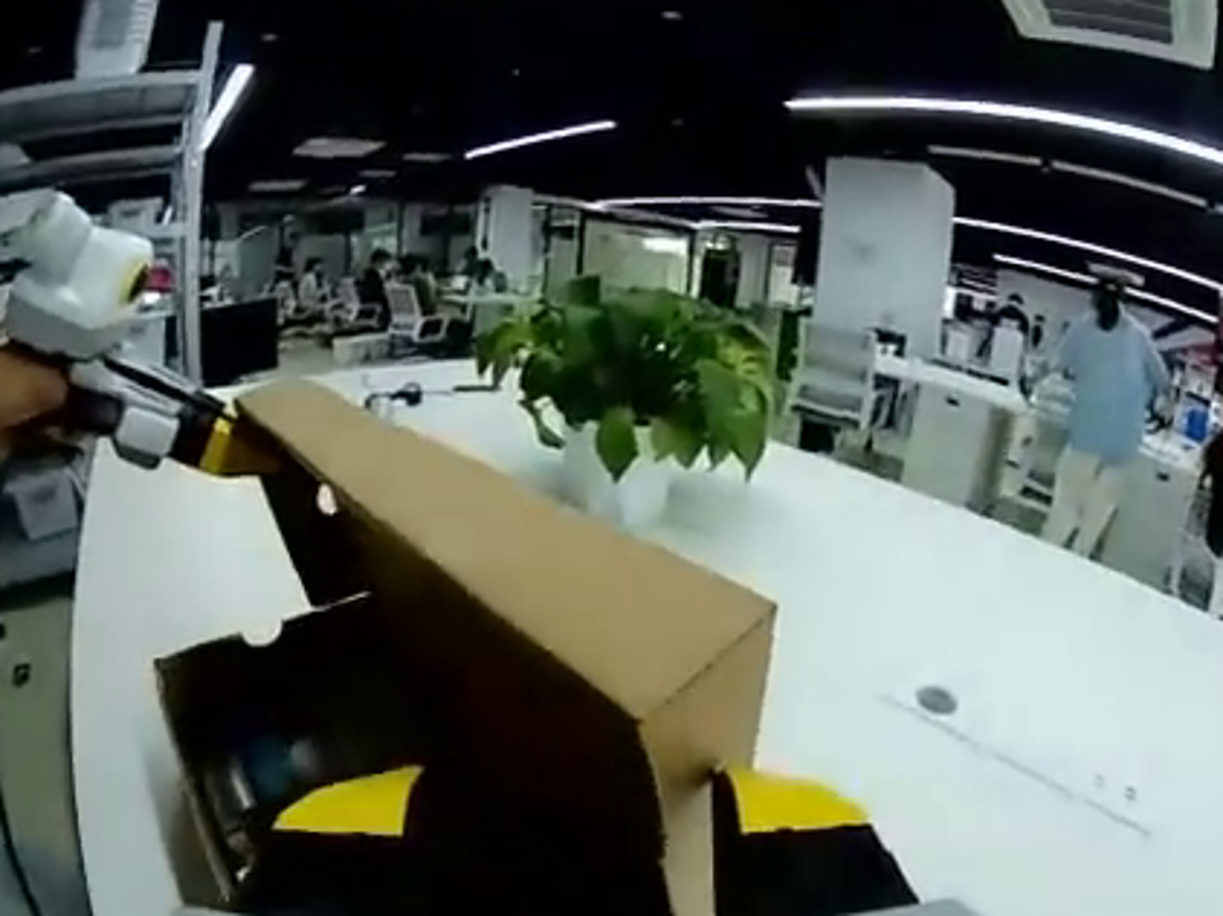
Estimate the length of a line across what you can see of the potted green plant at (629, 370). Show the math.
Actual size ≈ 24.5 cm
Opposite edges: (581, 279), (681, 465)
Size in the image = sqrt((681 - 581)^2 + (465 - 279)^2) = 211 px
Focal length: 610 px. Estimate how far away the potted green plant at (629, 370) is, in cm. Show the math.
Distance = focal length * actual size / size in the image = 610 * 24.5 / 211 = 70.8 cm
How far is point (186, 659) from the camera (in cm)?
30.8
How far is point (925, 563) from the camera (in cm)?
68.3
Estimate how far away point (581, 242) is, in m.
5.765
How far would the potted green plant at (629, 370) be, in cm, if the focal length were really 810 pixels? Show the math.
Distance = focal length * actual size / size in the image = 810 * 24.5 / 211 = 94.1 cm
